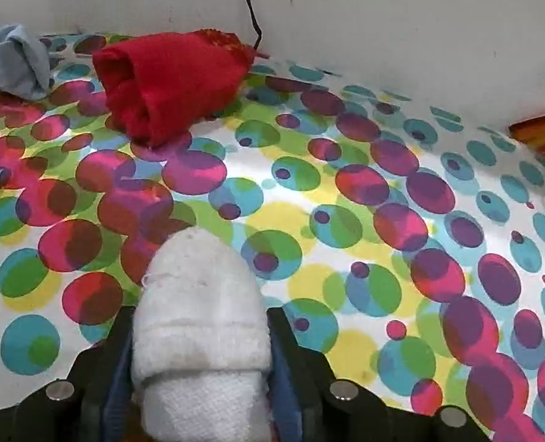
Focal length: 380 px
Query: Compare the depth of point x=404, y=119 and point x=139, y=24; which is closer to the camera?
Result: point x=404, y=119
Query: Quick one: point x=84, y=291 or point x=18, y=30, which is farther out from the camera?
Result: point x=18, y=30
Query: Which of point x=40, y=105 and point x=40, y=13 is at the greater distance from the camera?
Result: point x=40, y=13
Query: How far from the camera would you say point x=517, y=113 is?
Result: 23.8 centimetres
